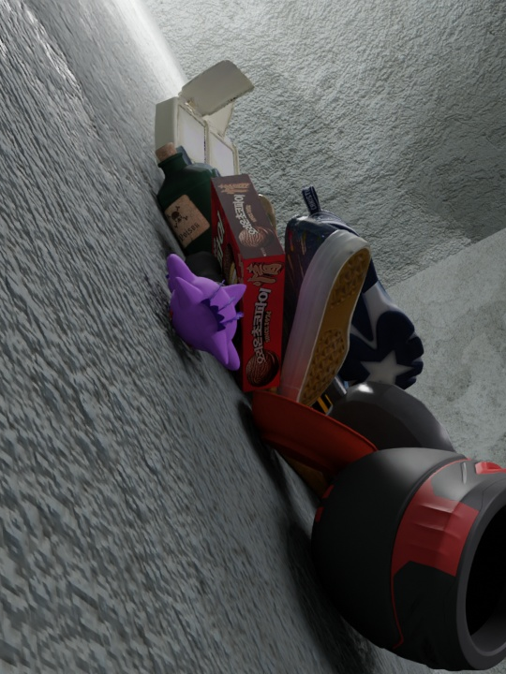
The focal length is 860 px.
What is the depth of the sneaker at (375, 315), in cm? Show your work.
Edges: (312, 186), (353, 385)
Physical span across the view: about 24.1 cm
Span in pixels = sqrt((353 - 312)^2 + (385 - 186)^2) = 203 px
Distance = focal length * physical span / span in pixels = 860 * 24.1 / 203 = 102.1 cm
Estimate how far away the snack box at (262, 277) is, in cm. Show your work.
Edges: (230, 175), (276, 387)
Physical span across the view: about 20.3 cm
Span in pixels = sqrt((276 - 230)^2 + (387 - 175)^2) = 217 px
Distance = focal length * physical span / span in pixels = 860 * 20.3 / 217 = 80.5 cm
